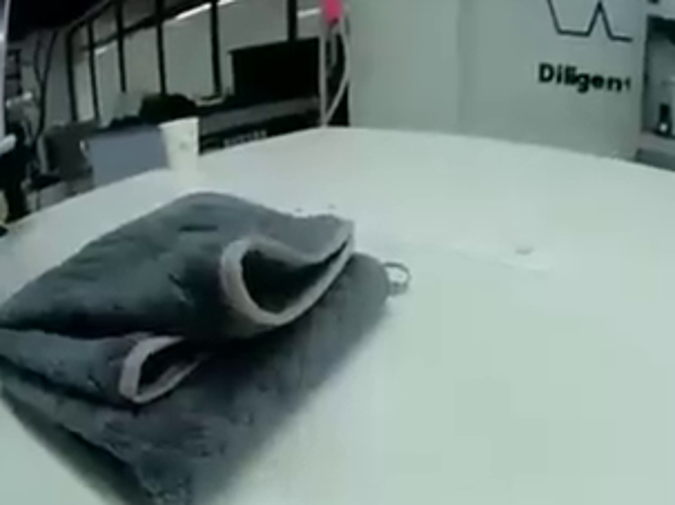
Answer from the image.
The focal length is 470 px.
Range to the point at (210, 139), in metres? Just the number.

2.3

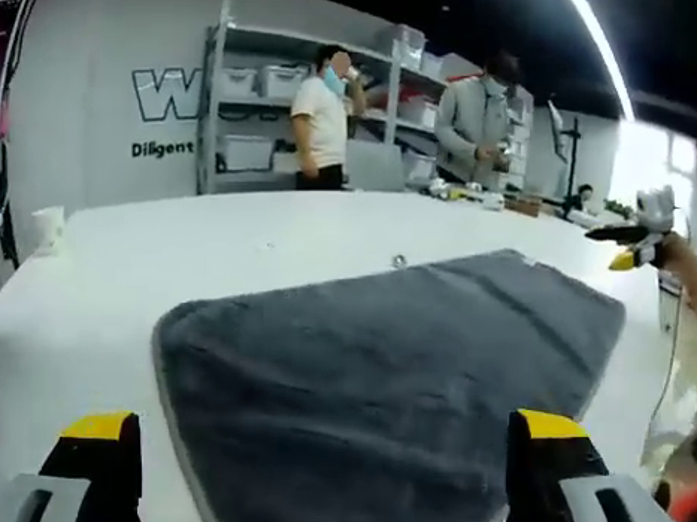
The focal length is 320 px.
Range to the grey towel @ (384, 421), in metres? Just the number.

0.2

